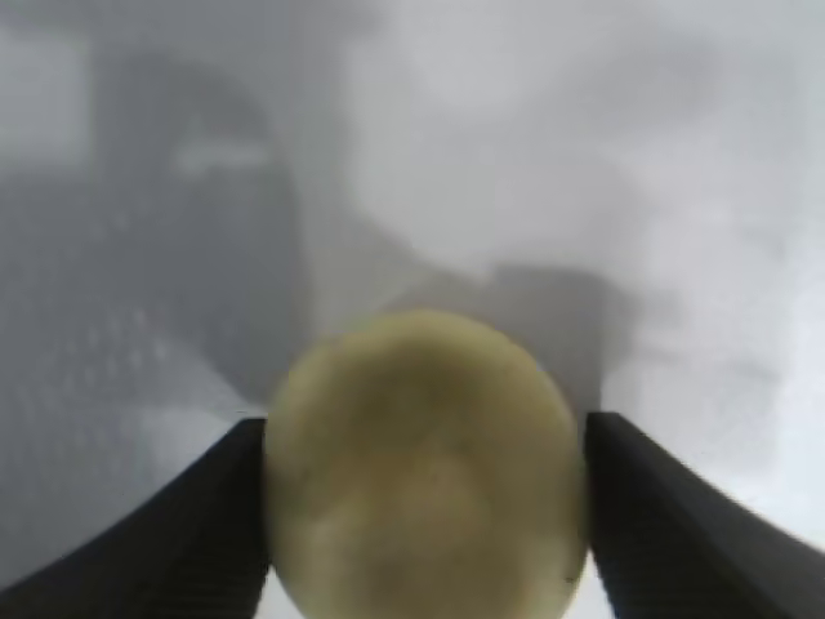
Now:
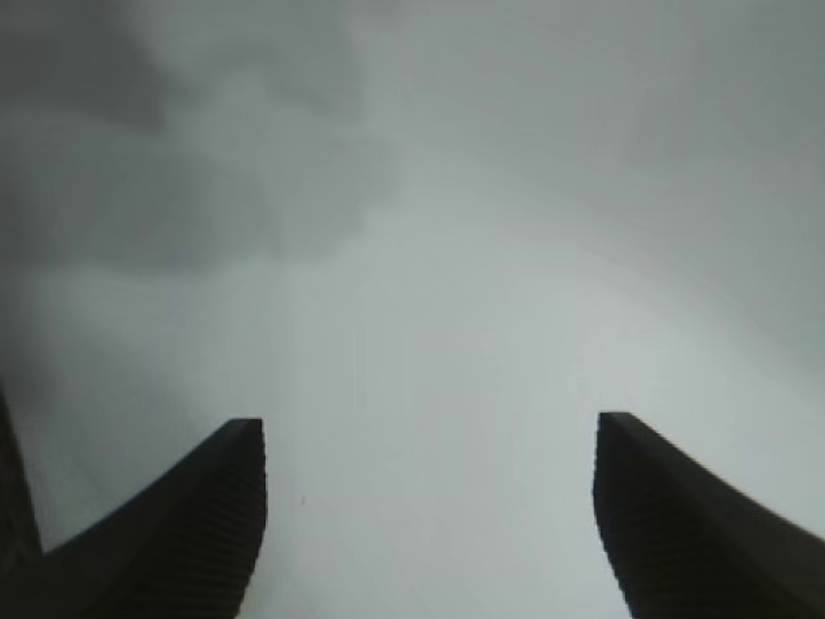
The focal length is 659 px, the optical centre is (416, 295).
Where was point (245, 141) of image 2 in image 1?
out of view
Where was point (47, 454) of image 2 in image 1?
out of view
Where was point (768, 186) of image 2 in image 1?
out of view
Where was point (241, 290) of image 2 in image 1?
out of view
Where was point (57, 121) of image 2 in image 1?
out of view
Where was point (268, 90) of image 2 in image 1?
out of view
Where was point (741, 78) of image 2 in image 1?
out of view
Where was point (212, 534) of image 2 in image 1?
on the gripper
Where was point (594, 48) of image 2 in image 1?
out of view
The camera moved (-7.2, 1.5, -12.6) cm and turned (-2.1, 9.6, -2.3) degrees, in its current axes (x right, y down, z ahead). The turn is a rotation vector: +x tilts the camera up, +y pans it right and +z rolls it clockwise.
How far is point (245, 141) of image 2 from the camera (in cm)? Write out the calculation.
In image 1: out of view, so can't triangulate
Depth by eye ≈ 26.6 cm
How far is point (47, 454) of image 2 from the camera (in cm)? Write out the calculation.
In image 1: out of view, so can't triangulate
Depth by eye ≈ 28.6 cm
